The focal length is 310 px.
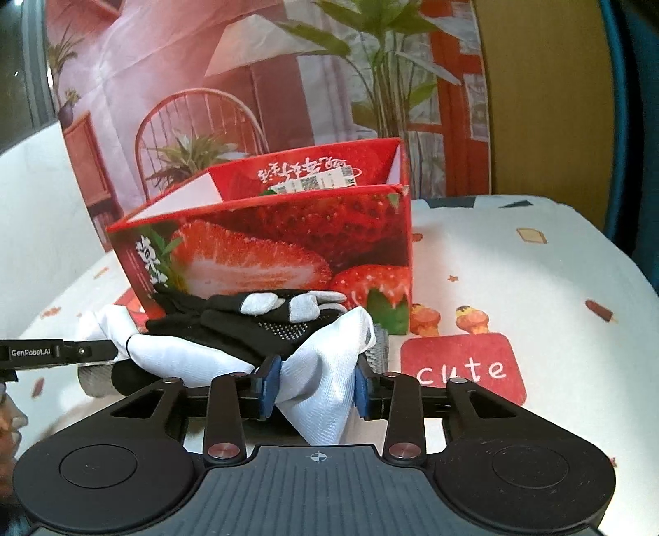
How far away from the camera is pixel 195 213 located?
0.772 ft

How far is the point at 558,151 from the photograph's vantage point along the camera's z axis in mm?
463

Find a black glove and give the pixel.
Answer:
[247,326]

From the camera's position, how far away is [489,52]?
0.421 m

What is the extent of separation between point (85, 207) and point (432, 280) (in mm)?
1244

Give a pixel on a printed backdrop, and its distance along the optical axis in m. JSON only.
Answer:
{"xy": [185, 83], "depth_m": 0.592}

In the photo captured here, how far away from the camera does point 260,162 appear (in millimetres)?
429

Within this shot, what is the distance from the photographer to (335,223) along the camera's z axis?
8.24 inches

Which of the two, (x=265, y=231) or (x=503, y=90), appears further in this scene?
(x=503, y=90)

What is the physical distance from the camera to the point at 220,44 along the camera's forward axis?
52.4 centimetres

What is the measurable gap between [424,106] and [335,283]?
1.735 feet

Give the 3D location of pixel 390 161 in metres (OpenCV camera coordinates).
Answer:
(0.100, -0.169, 0.381)

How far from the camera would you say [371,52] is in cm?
49.5

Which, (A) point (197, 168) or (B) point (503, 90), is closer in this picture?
(B) point (503, 90)

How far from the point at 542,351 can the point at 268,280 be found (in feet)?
0.792

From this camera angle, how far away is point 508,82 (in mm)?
441

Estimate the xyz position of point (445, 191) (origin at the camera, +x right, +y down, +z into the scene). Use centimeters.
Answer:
(29.4, -21.8, 63.3)

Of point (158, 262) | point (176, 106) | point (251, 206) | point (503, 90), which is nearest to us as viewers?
point (251, 206)

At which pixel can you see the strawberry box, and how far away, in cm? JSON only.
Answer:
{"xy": [288, 243], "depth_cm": 22.9}

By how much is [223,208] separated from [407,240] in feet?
0.459
